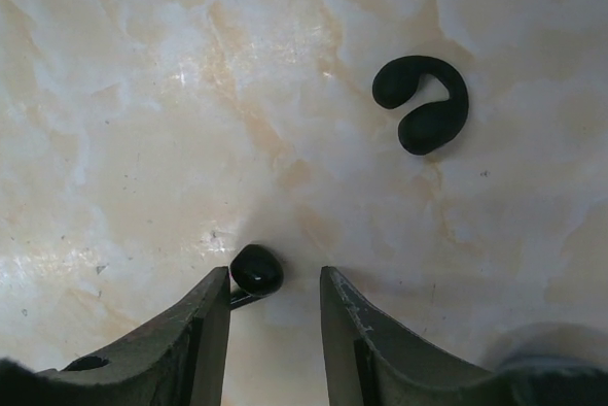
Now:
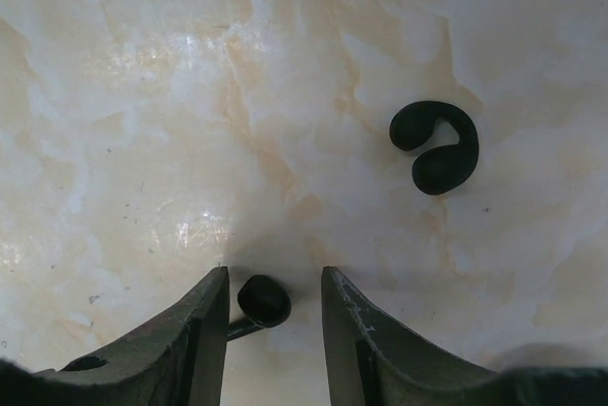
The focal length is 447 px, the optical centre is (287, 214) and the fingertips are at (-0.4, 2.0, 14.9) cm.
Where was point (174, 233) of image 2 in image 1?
[170, 203]
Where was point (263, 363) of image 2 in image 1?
[262, 336]
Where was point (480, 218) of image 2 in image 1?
[479, 182]
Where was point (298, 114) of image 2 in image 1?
[282, 78]
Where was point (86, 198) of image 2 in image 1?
[89, 169]
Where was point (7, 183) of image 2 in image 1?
[21, 157]
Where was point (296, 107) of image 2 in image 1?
[280, 71]
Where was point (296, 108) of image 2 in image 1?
[280, 72]
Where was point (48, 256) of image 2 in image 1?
[58, 227]
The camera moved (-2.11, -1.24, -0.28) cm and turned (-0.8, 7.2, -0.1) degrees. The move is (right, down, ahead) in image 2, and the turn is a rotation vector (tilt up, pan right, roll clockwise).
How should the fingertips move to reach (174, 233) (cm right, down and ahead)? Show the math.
In image 1: (170, 203)
Lens distortion: small
With the camera's turn undone = (170, 203) rotated by (0.8, -7.2, 0.1) degrees = (108, 196)
Parallax in x = 108 - 174 = -66 px
Pixels from centre = 108 - 287 = -179 px
Depth = (focal length × move right - pixels from centre × move ahead) / parallax = (447 × (-2.11) - (-179) × (-0.28)) / (-66) = (-943.17 - 50.12) / (-66) = -993.29 / (-66) = 15.0 cm
Right of the camera = (x - centre x) × depth / focal length = (174 - 287) × 15.0 / 447 = -3.8 cm
Down from the camera = (y - centre y) × depth / focal length = (233 - 214) × 15.0 / 447 = 0.6 cm
From the fingertips = (right, down, depth) - fingertips = (-3.8, 0.6, 15.0) - (-0.4, 2.0, 14.9) = (-3.4, -1.4, 0.1) cm
Is that point where the fingertips would close? maybe
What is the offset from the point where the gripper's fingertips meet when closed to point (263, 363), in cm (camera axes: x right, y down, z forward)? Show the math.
In image 1: (262, 336)
Lens distortion: small
With the camera's turn undone = (262, 336) rotated by (0.8, -7.2, 0.1) degrees = (205, 331)
Parallax in x = 205 - 263 = -58 px
Pixels from centre = 205 - 287 = -82 px
Depth = (focal length × move right - pixels from centre × move ahead) / parallax = (447 × (-2.11) - (-82) × (-0.28)) / (-58) = (-943.17 - 22.96) / (-58) = -966.13 / (-58) = 16.7 cm
Right of the camera = (x - centre x) × depth / focal length = (263 - 287) × 16.7 / 447 = -0.9 cm
Down from the camera = (y - centre y) × depth / focal length = (363 - 214) × 16.7 / 447 = 5.6 cm
From the fingertips = (right, down, depth) - fingertips = (-0.9, 5.6, 16.7) - (-0.4, 2.0, 14.9) = (-0.5, 3.6, 1.8) cm
Is that point where the fingertips would close? no
